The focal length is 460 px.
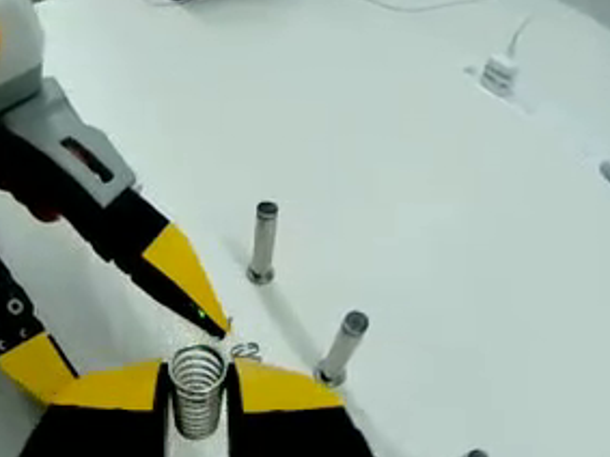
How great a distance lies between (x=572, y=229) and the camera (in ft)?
1.097

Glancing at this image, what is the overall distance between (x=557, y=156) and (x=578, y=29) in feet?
1.650

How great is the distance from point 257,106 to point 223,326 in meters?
0.269

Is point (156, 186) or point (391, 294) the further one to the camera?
point (156, 186)

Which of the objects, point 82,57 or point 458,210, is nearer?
point 458,210

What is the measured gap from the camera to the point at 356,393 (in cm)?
23.3

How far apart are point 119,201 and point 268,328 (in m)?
0.121

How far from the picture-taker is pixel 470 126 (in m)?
0.416

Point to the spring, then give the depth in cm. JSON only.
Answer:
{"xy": [197, 384], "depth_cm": 12.1}

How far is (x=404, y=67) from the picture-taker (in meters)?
0.480

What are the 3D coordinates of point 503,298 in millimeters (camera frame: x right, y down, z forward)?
(134, 50, 284)

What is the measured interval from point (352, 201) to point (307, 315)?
102mm

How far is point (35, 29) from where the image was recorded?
0.416 ft

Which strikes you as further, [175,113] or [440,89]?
[440,89]

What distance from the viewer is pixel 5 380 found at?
199 mm

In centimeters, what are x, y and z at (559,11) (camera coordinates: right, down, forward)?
(55.3, -39.9, 75.6)

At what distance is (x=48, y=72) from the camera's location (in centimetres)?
40.6

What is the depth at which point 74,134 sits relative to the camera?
0.537 ft
